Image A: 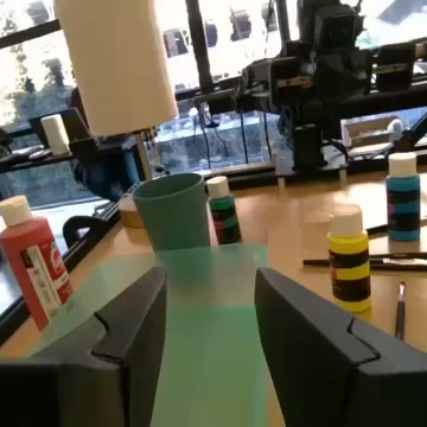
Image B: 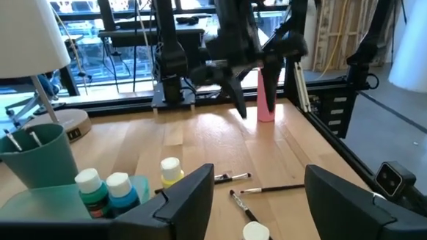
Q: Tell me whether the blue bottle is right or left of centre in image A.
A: Right.
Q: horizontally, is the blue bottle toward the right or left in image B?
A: Left.
